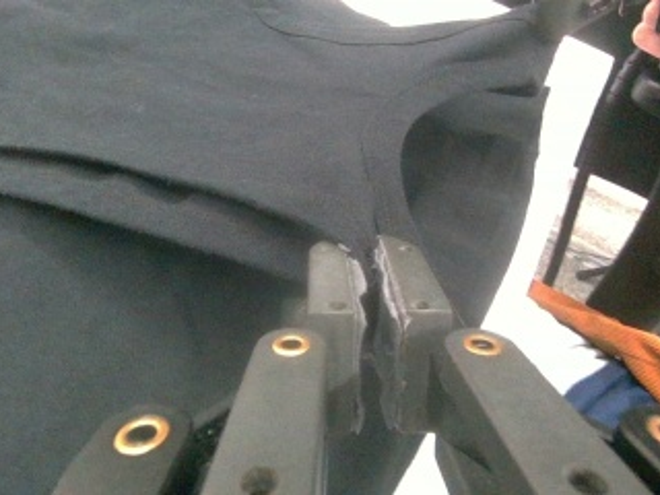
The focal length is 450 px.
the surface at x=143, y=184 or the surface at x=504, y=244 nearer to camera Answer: The surface at x=143, y=184.
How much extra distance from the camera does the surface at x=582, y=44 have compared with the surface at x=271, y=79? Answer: About 0.17 metres.
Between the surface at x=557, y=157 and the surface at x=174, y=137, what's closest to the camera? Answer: The surface at x=174, y=137.
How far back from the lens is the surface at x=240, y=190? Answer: About 0.17 metres.
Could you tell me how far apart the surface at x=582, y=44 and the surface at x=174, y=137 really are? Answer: About 0.40 metres.
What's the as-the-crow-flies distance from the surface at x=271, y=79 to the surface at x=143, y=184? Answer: About 0.11 metres.
